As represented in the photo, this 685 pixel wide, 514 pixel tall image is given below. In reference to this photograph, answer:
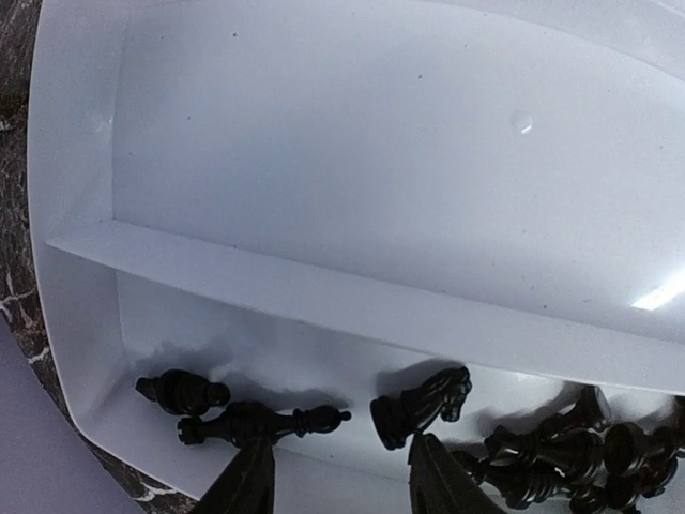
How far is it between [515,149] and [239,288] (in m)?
0.08

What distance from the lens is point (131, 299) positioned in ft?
0.42

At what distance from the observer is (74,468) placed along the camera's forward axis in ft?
0.66

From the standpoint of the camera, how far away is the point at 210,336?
0.12 metres

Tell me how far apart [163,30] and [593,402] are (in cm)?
18.1

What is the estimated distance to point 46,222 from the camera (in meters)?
0.09

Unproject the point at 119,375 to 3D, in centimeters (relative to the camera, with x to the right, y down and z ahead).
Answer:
(-9.3, 5.1, 13.6)

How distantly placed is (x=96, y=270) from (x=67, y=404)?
0.06 meters

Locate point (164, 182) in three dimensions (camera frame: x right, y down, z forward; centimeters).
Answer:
(-5.6, -2.5, 11.1)

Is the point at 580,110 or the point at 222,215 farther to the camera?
the point at 222,215

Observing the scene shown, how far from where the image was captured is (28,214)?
14.0 cm

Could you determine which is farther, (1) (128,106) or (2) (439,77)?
(1) (128,106)

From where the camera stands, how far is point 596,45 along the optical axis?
6.8 centimetres

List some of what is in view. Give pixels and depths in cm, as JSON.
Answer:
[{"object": "knight", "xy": [419, 405], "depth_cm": 10.1}, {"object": "tray", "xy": [321, 302], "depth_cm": 8.5}]

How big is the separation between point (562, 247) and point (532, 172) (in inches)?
0.87

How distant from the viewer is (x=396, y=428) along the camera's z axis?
101 mm

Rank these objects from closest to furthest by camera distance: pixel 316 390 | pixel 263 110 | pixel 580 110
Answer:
pixel 580 110, pixel 263 110, pixel 316 390

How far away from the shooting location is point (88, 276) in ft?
0.37
